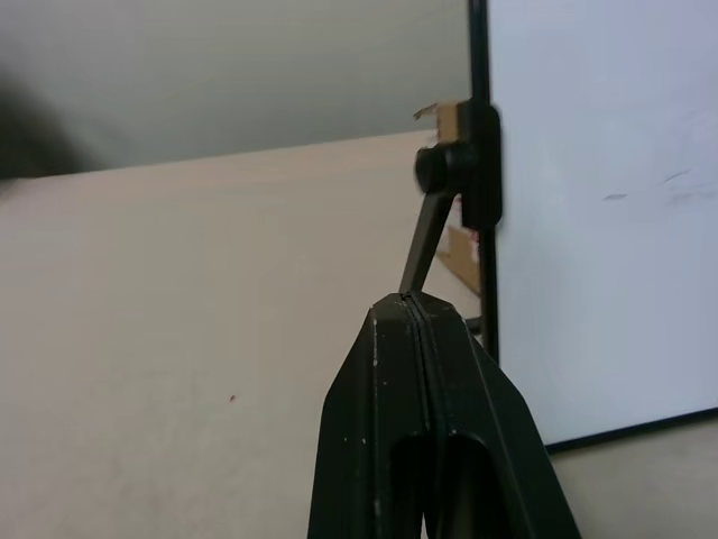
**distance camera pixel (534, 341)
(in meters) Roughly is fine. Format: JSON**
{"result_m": 0.14}

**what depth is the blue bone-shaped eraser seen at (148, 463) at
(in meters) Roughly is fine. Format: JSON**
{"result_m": null}

